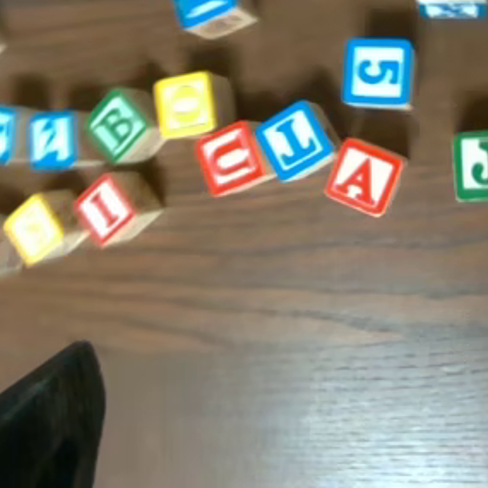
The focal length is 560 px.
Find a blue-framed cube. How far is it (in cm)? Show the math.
Pixel: (297, 137)
Edge pixels: (268, 157), (328, 124)
Apparent size = √((328 - 268)² + (157 - 124)²) = 68 px
Real size ≈ 3.3 cm
Depth = focal length × real size / apparent size = 560 × 3.3 / 68 = 27.2 cm
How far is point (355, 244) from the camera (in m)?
0.294
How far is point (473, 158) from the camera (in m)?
0.245
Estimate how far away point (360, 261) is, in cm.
29.3
